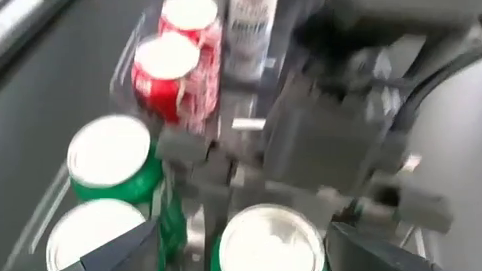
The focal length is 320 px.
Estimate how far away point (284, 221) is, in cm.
17.3
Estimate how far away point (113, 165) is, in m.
0.20
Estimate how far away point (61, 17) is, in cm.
53.6
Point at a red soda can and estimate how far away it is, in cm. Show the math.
Pixel: (168, 82)
Edge pixels: (132, 79), (201, 79)
Apparent span = 201 − 132 = 69 px
Physical span ≈ 5.8 cm
Depth = focal length × physical span / apparent span = 320 × 5.8 / 69 = 26.9 cm
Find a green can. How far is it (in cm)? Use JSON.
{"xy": [115, 166], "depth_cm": 20.2}
